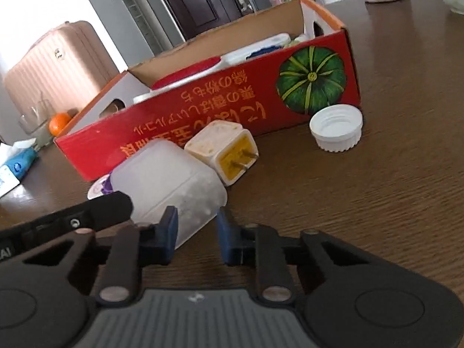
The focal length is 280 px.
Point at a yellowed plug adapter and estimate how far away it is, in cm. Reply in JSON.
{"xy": [226, 150], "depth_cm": 19.8}
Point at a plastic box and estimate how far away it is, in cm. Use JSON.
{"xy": [166, 176], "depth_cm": 17.8}
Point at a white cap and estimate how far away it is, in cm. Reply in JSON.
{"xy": [335, 128], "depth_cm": 17.9}
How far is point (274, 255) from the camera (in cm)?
7.5
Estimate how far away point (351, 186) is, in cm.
15.4
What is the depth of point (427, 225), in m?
0.104
